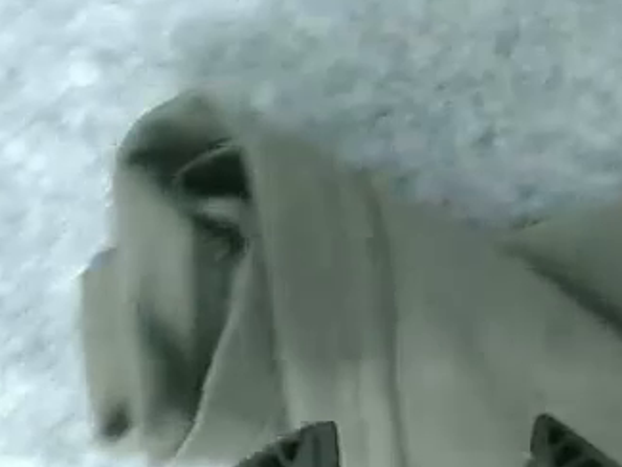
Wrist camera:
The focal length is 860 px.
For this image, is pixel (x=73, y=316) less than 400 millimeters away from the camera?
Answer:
Yes.
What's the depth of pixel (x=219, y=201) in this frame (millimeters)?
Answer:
The camera is 163 millimeters from pixel (x=219, y=201).
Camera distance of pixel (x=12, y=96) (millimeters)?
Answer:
It's roughly 181 millimeters from the lens.
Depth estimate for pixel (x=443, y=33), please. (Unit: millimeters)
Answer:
Depth: 166 millimeters.
